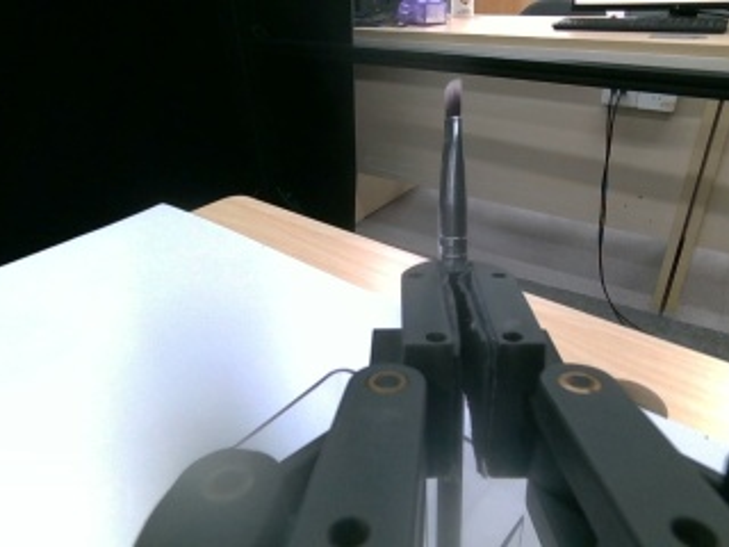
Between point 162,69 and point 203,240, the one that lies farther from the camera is point 162,69.
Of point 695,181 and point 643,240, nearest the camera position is point 695,181.
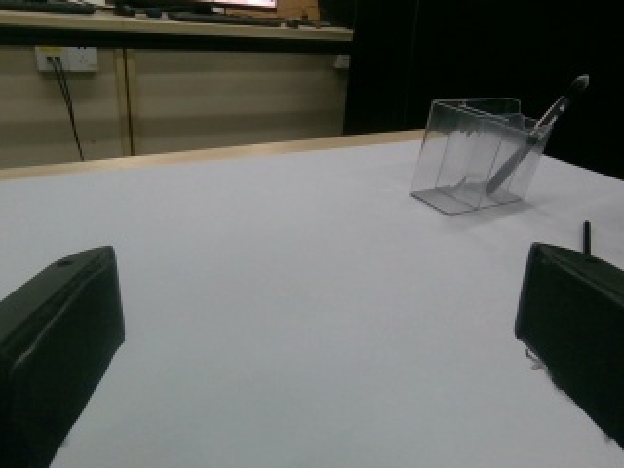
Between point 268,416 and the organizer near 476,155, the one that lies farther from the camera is the organizer near 476,155.
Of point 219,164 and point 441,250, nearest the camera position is point 441,250.
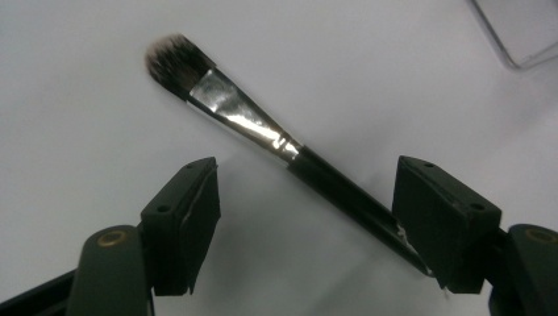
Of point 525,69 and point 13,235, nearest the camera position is point 13,235.
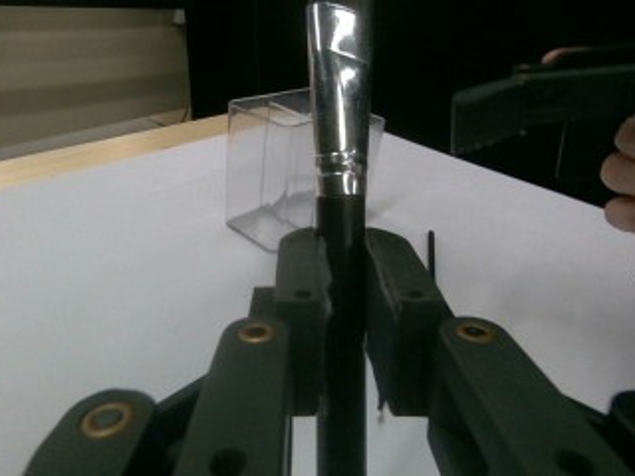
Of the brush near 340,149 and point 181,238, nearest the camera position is the brush near 340,149.
